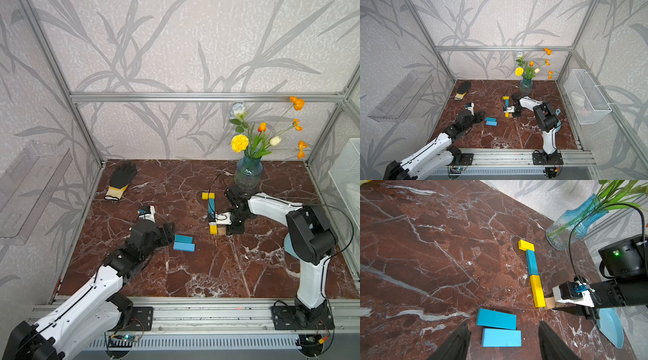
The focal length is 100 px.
How far should the hand move laterally to line up with the tan block @ (x=549, y=302)?
Answer:
right: 13.8 cm
How far forward along the gripper's pointing direction does the tan block @ (x=549, y=302) sit relative to the gripper's fingertips?
Answer:
around 16.3 cm
